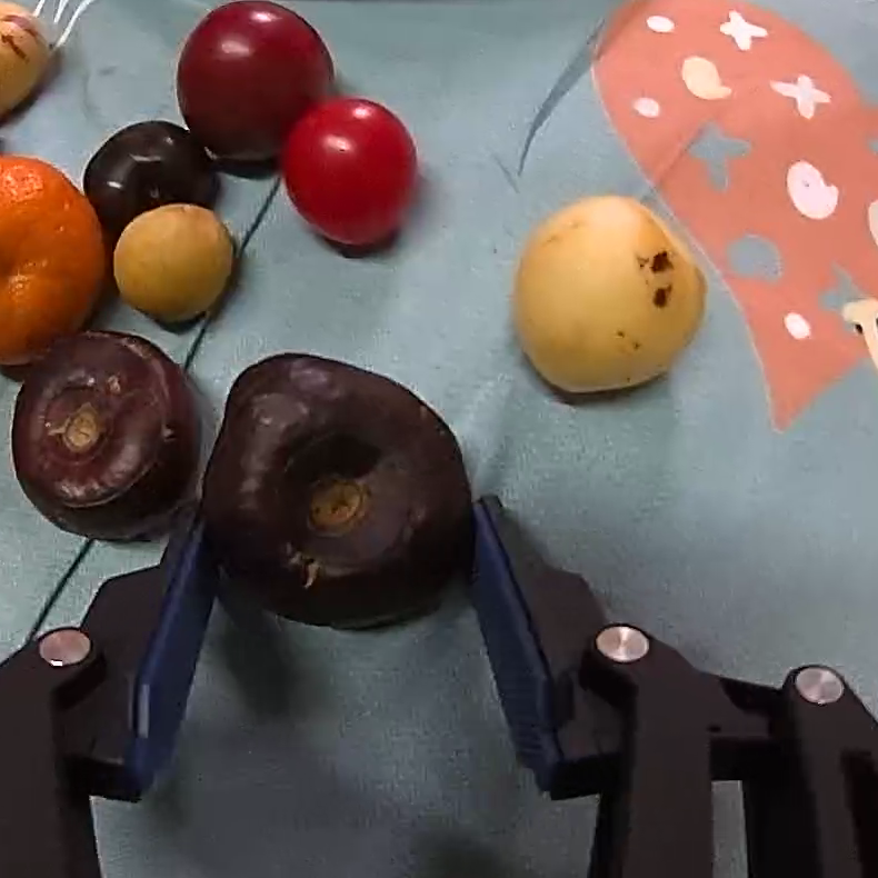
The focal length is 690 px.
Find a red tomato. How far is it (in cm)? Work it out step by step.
Location: (351, 171)
Edges: (320, 236), (379, 103)
Apparent size = sqrt((379 - 320)^2 + (236 - 103)^2) = 145 px
Real size ≈ 3.2 cm
Depth = focal length * real size / apparent size = 690 * 3.2 / 145 = 15.2 cm
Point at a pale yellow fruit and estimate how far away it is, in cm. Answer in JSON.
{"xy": [609, 293], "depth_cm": 10.9}
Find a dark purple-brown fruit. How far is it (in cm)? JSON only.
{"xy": [340, 491], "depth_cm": 11.1}
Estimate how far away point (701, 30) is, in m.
0.17
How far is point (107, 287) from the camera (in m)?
0.16
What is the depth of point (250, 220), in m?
0.16
